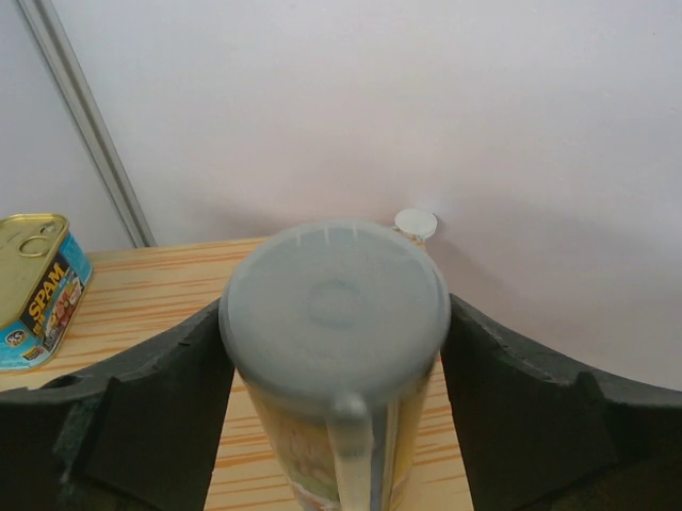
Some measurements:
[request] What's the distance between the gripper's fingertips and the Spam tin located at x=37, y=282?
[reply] That's about 220 millimeters.
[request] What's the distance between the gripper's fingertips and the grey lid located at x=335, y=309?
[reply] That's about 37 millimeters.
